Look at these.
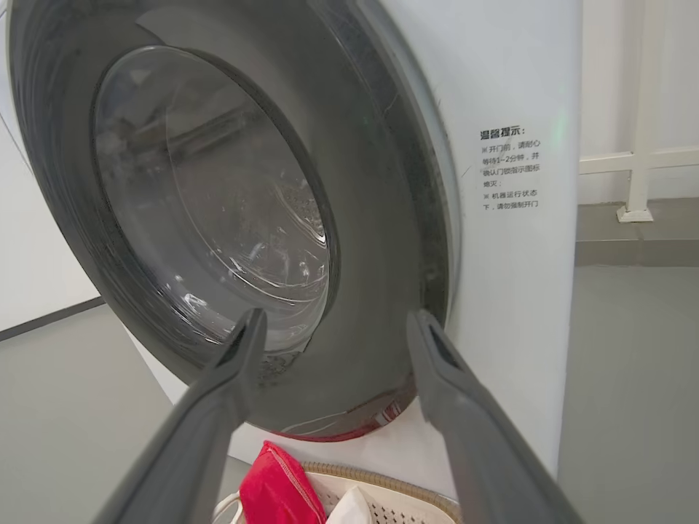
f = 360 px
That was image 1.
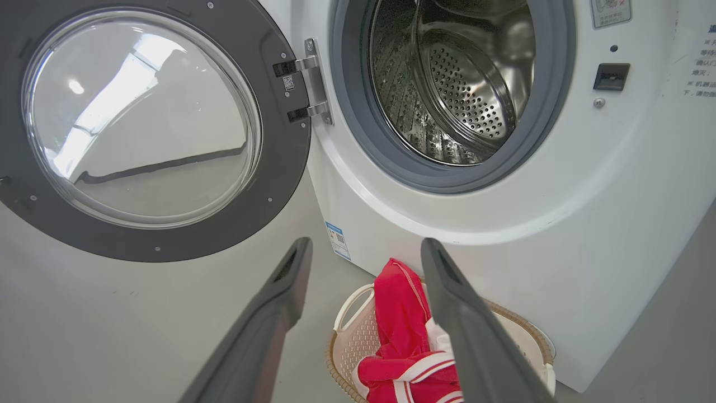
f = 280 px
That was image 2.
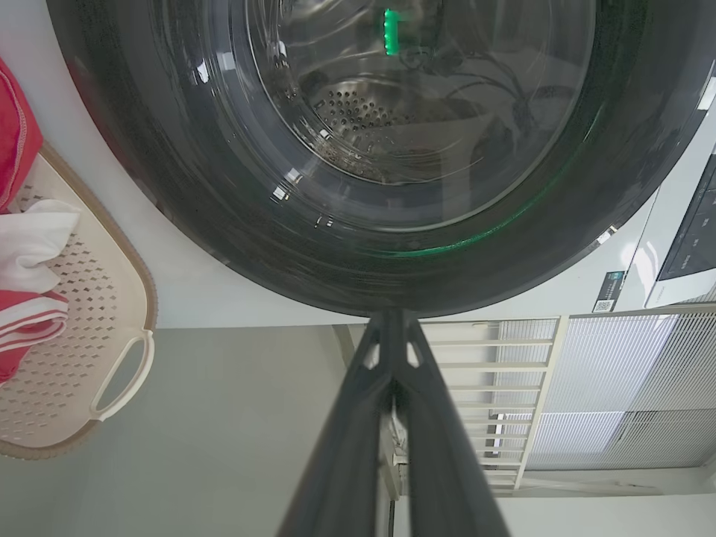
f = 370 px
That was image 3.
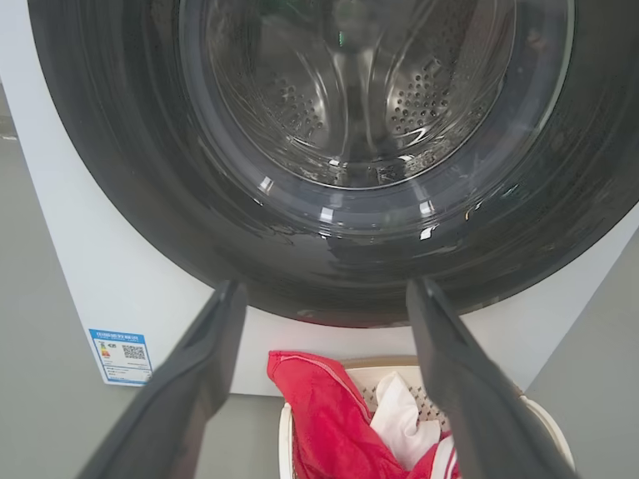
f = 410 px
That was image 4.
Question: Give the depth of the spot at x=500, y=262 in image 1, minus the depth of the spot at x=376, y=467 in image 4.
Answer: -22.0 cm

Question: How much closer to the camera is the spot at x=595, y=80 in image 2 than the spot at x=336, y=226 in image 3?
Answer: 20.2 cm

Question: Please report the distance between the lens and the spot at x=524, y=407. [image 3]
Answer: 207.1 cm

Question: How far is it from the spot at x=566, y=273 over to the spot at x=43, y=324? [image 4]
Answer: 73.8 cm

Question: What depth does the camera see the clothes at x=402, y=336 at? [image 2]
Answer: 48.9 cm

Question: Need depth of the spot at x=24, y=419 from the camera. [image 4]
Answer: 51.1 cm

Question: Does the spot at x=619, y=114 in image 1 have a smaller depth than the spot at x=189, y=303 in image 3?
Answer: no

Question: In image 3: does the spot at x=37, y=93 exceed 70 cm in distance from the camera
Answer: no

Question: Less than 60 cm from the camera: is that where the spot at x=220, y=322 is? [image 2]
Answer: no

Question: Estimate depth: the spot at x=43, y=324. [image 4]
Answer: 63.0 cm

